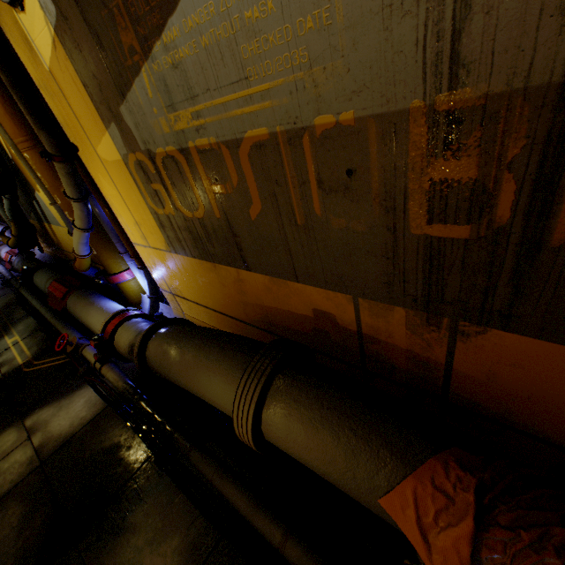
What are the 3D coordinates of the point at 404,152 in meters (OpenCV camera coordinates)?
(0.69, -0.74, 1.60)

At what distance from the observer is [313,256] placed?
253 cm

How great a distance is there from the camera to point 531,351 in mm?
1838

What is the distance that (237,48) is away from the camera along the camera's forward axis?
6.01 feet

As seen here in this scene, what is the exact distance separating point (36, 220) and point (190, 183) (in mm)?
9770

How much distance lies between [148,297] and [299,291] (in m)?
4.43

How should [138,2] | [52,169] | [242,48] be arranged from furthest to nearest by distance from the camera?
[52,169]
[138,2]
[242,48]

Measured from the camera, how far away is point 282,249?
2.74 metres

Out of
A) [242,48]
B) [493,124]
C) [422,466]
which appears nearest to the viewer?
[493,124]

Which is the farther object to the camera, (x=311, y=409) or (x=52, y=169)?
(x=52, y=169)

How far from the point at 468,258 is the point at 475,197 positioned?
0.39 meters

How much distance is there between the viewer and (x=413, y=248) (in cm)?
191

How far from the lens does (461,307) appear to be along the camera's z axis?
1954 millimetres

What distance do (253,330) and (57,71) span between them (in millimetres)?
3971

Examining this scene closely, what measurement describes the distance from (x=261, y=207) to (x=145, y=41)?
1576mm

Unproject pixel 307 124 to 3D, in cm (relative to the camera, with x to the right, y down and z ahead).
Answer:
(16, -104, 185)

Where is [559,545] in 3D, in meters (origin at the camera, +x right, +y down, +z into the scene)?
(1.36, 1.29, 1.39)

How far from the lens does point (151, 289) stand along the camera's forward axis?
6.11m

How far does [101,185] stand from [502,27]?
5.04 m

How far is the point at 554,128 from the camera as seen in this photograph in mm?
1202

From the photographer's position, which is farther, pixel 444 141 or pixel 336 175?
pixel 336 175

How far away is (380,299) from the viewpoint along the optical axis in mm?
2352

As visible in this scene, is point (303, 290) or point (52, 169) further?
point (52, 169)
